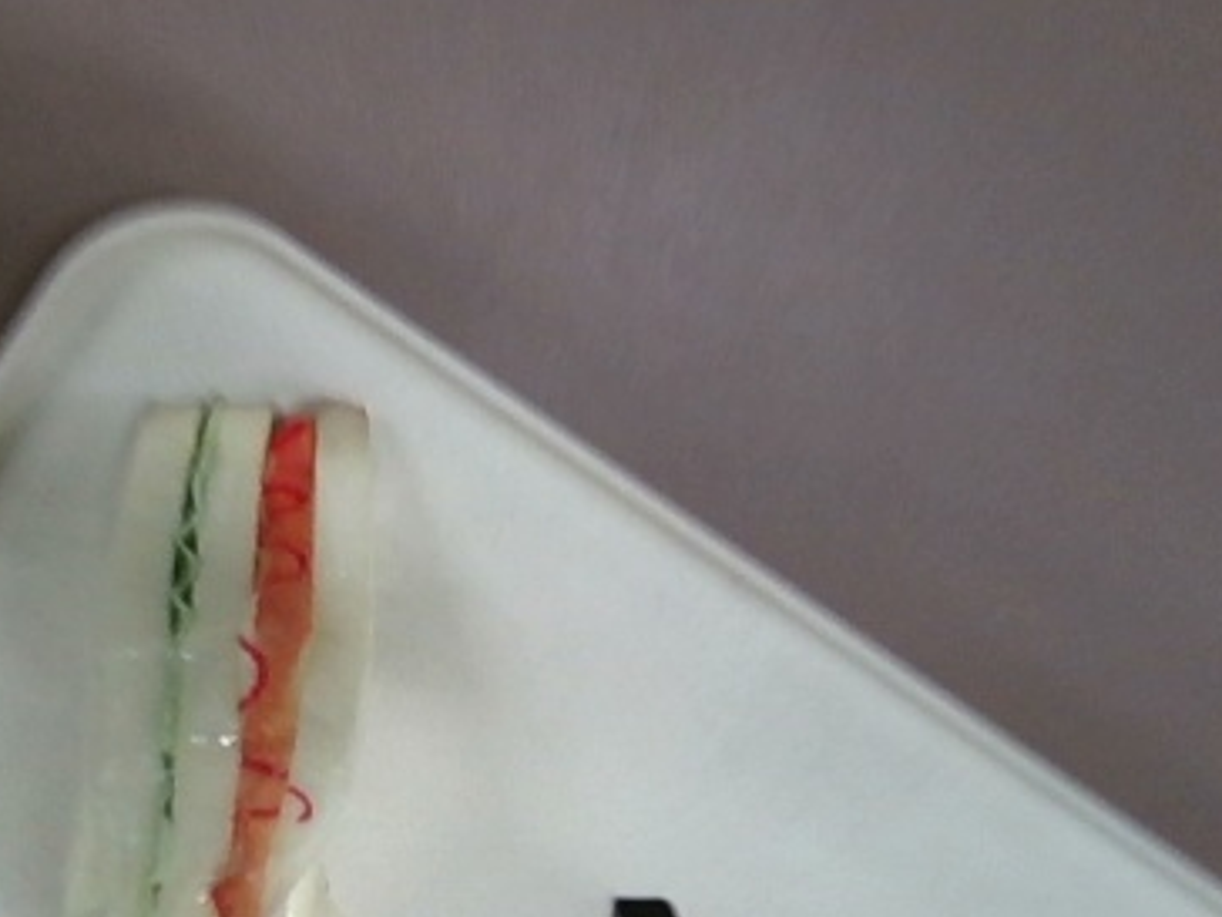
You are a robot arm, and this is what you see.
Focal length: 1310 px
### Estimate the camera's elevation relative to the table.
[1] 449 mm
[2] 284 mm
2

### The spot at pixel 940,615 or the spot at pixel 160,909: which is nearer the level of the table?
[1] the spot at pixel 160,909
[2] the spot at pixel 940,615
2

